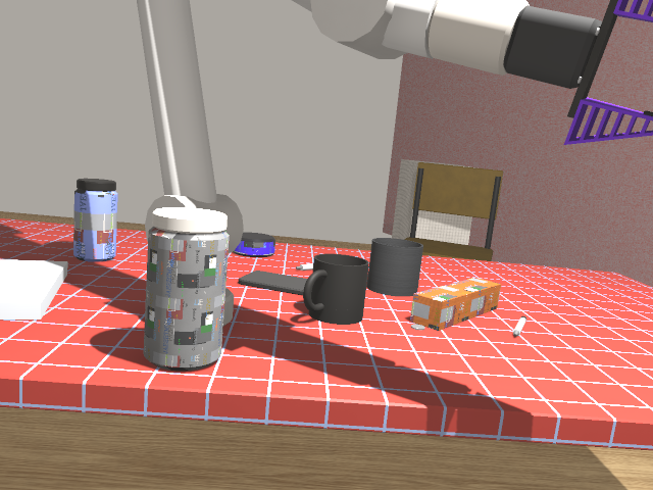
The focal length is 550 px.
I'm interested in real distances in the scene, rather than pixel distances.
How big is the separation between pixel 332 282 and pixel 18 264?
1.435 feet

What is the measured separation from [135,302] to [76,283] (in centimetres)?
12.1

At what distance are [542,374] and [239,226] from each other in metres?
0.39

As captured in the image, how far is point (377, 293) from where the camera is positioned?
34.87 inches

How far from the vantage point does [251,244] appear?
105.3 cm

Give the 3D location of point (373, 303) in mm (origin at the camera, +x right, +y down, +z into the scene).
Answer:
(71, 87, 825)

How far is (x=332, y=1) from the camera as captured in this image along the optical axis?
47.8 cm

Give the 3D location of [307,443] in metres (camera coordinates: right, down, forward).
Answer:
(-0.057, 0.600, 1.676)

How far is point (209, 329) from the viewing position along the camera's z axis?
1.734ft

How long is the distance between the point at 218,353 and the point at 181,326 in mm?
56

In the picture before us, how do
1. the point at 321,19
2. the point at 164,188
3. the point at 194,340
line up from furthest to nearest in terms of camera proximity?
the point at 164,188
the point at 194,340
the point at 321,19

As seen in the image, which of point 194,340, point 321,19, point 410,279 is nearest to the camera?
point 321,19

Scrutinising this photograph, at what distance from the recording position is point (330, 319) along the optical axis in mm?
712

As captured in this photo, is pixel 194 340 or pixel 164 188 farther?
pixel 164 188

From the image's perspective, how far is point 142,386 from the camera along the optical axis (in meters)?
0.49

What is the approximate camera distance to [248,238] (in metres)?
1.06

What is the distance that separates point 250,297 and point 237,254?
0.955 feet

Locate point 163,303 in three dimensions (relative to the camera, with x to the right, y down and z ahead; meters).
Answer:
(-0.150, 0.054, 0.511)

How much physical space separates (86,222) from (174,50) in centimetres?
38.5

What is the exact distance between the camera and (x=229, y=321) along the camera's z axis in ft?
2.19

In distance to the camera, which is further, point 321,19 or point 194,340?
point 194,340

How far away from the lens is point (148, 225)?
2.100 ft

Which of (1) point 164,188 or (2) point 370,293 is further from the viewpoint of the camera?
(2) point 370,293
